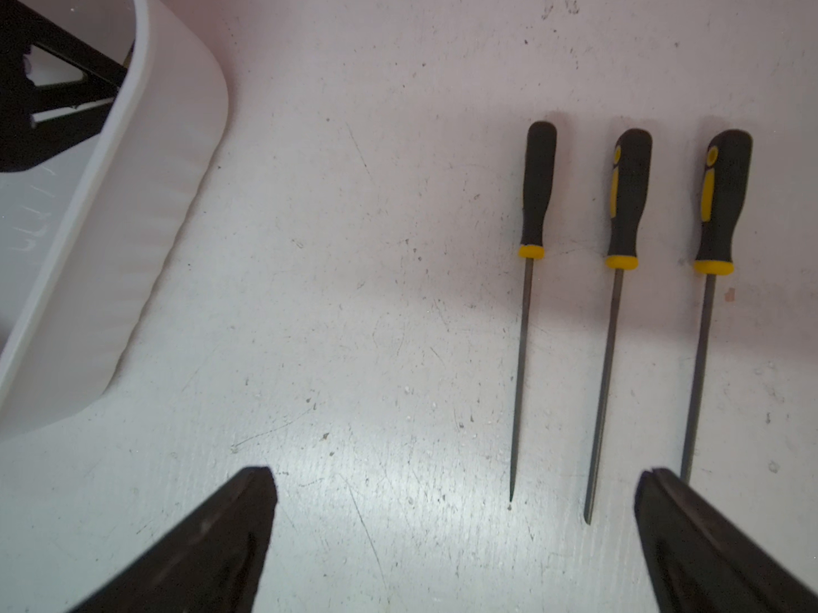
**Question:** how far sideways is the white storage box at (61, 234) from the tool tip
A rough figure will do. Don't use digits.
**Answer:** seventeen centimetres to the left

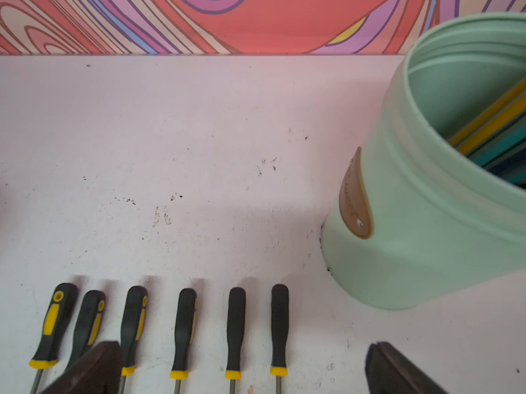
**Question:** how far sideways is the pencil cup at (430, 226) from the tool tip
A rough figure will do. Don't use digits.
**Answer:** eight centimetres to the right

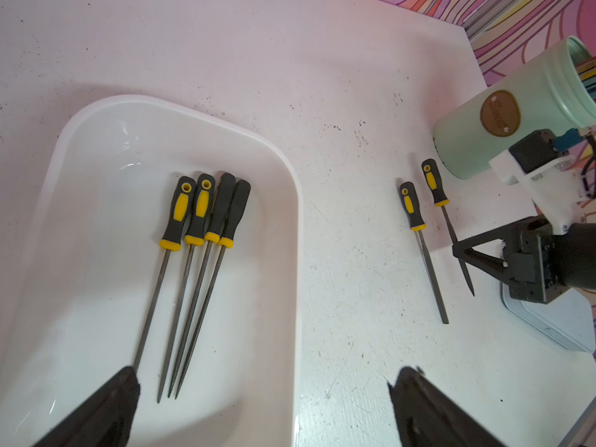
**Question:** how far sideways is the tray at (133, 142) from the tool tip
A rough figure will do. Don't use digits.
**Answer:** ten centimetres to the left

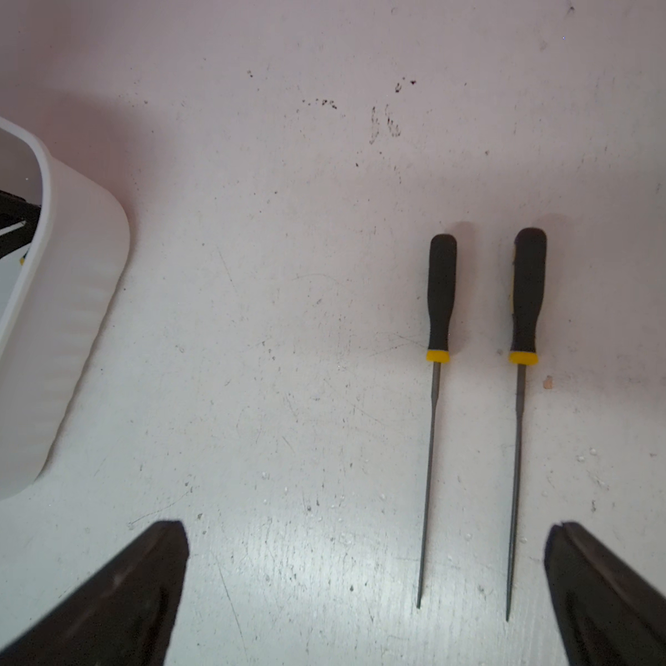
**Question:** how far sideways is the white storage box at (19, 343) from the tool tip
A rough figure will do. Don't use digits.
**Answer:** twenty-one centimetres to the left

